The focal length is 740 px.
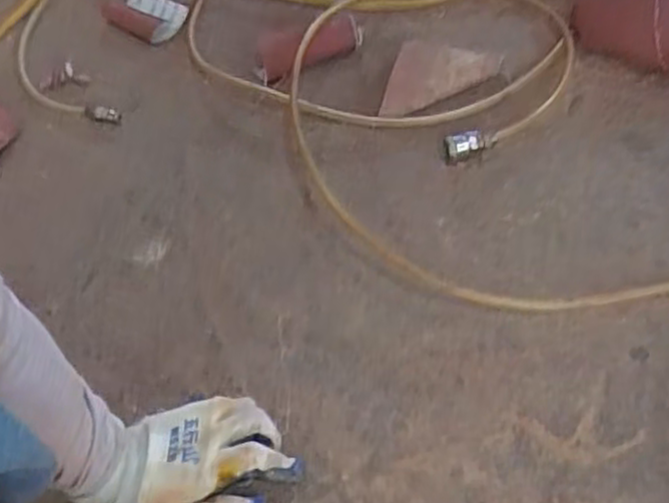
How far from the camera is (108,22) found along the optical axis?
92.2 cm

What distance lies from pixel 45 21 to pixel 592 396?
0.783 m

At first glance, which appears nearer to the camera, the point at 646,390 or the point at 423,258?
the point at 646,390

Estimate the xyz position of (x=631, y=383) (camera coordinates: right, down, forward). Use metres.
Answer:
(0.228, 0.101, 0.559)

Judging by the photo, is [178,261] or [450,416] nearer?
[450,416]

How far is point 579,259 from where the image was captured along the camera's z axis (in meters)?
0.631

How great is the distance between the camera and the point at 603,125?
28.49 inches

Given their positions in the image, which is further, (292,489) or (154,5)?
(154,5)

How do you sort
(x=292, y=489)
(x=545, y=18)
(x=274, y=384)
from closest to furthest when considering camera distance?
(x=292, y=489)
(x=274, y=384)
(x=545, y=18)

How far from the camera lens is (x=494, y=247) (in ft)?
2.131

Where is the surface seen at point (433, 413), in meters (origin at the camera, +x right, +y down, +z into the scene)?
(0.077, 0.126, 0.569)

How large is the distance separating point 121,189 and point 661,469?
56.0cm

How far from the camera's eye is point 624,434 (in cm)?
53.7

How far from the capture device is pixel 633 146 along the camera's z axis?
0.702 m

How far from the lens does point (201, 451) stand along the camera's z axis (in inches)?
20.97

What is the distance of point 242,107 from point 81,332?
303 millimetres

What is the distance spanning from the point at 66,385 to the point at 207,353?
0.179 metres

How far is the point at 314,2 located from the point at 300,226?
0.349m

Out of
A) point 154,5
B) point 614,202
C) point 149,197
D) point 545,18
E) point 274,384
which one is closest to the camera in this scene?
point 274,384

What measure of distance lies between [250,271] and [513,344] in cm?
24.4

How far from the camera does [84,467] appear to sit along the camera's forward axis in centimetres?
49.0

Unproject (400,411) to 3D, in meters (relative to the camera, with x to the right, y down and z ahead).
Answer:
(0.051, 0.125, 0.573)

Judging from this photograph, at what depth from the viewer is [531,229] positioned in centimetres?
65.6
